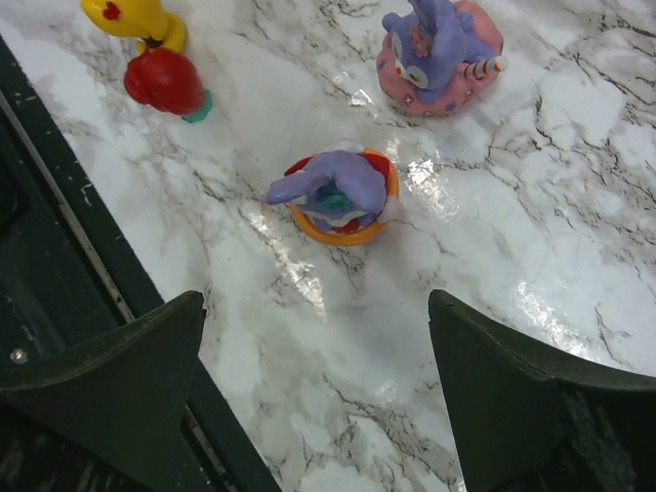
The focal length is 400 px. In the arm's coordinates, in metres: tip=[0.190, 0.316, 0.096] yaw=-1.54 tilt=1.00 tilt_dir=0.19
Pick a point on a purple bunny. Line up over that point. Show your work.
Purple bunny: at (436, 38)
Going straight down, the gripper lands at: (355, 298)
Offset right in the image: about 0.048 m
Offset up in the image: about 0.094 m
Image right, in the arm's axes = (cos(yaw), sin(yaw)) = (cos(-1.54), sin(-1.54)) = (0.031, -1.000)
Image up, in the arm's axes = (-sin(yaw), cos(yaw)) = (1.000, 0.031)
Move = offset right * image right + offset up * image up = 0.048 * (0.031, -1.000) + 0.094 * (1.000, 0.031) = (0.095, -0.045) m
Target = tip + move = (0.190, 0.316) + (0.095, -0.045) = (0.285, 0.271) m
Length of the move = sqrt(0.095^2 + (-0.045)^2) = 0.105 m
Lined up already (within 0.02 m)? 0.105 >= 0.02, so no
